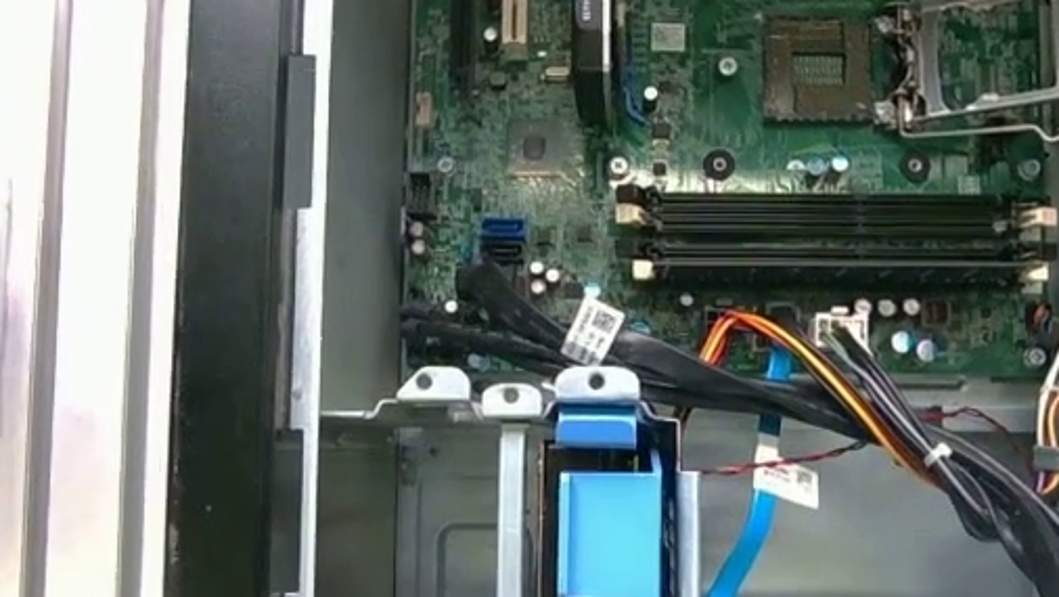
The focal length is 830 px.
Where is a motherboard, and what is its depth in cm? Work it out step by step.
Position in the image: (664, 65)
Edge pixels: (409, 123), (1034, 123)
Span in the image = 1034 - 409 = 625 px
True span ≈ 23.3 cm
Distance = focal length × true span / span in the image = 830 × 23.3 / 625 = 30.9 cm
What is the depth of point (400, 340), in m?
0.31
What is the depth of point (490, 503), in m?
0.33
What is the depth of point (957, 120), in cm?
31.3
